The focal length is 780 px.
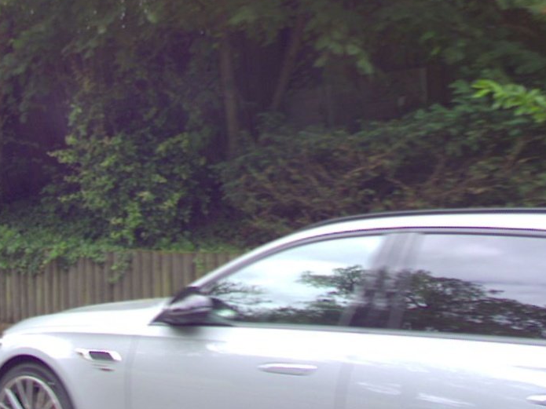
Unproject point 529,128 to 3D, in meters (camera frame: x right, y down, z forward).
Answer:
(1.86, -0.55, 6.32)

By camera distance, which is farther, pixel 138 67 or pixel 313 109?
pixel 313 109

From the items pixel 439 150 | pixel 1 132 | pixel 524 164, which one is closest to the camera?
pixel 524 164

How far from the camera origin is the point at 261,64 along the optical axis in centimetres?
1075

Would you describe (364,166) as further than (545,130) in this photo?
Yes

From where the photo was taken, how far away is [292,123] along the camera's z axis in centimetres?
903

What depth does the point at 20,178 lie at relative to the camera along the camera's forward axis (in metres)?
12.8

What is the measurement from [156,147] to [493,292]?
5.15 meters

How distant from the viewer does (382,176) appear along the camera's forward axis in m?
7.25

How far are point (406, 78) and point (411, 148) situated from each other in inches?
144

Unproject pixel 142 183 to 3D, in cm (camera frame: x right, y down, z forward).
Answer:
(-145, -23, 864)

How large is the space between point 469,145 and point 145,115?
3.83m

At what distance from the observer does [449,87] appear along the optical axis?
10.1 metres

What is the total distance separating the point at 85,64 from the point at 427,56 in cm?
462

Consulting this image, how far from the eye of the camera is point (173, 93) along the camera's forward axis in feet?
29.4

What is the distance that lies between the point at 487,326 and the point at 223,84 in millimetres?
5383

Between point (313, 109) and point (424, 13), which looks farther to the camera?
point (313, 109)

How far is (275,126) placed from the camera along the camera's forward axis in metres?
9.20

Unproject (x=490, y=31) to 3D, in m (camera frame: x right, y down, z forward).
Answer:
(2.04, -1.63, 8.12)

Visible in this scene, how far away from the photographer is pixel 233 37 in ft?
28.8

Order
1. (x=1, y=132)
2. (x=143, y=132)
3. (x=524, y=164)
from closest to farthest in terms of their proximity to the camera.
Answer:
(x=524, y=164) → (x=143, y=132) → (x=1, y=132)

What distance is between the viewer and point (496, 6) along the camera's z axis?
7.62 m

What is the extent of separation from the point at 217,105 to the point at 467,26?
2.74 metres
